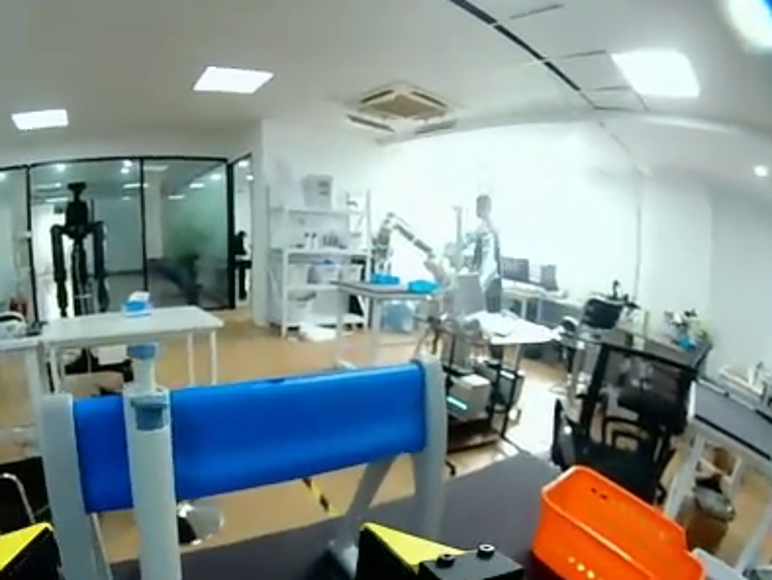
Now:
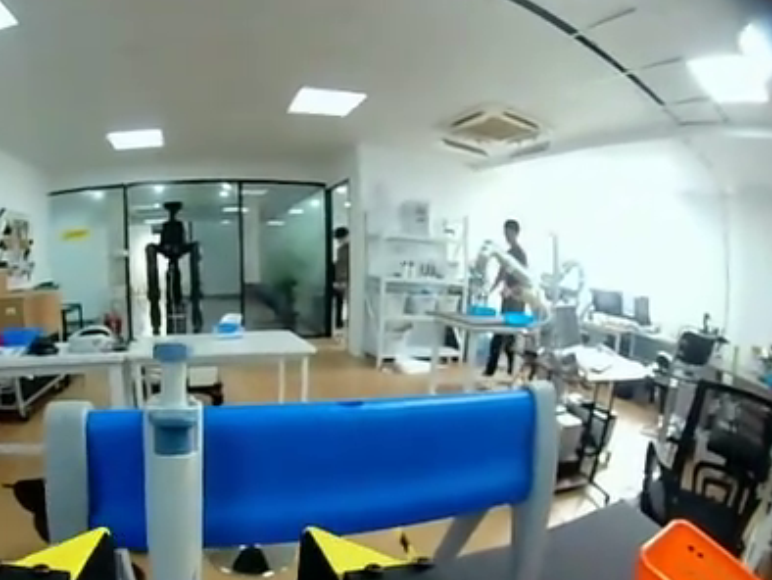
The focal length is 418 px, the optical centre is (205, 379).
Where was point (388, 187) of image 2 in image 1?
[292, 161]
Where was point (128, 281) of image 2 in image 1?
[32, 262]
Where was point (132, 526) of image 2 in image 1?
[118, 492]
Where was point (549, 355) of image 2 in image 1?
[452, 321]
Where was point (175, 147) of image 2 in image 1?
[79, 127]
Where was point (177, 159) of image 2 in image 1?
[80, 138]
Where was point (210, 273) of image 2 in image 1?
[113, 250]
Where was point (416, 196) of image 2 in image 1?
[319, 170]
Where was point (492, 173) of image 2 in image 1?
[397, 148]
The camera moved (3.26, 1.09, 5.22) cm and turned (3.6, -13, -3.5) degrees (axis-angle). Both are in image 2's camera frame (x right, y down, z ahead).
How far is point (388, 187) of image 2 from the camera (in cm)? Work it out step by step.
In image 1: (292, 161)
Lens distortion: too large to triangulate
Depth: about 405.7 cm
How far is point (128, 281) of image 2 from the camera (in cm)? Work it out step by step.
In image 1: (32, 262)
Lens distortion: too large to triangulate
Depth: about 560.2 cm
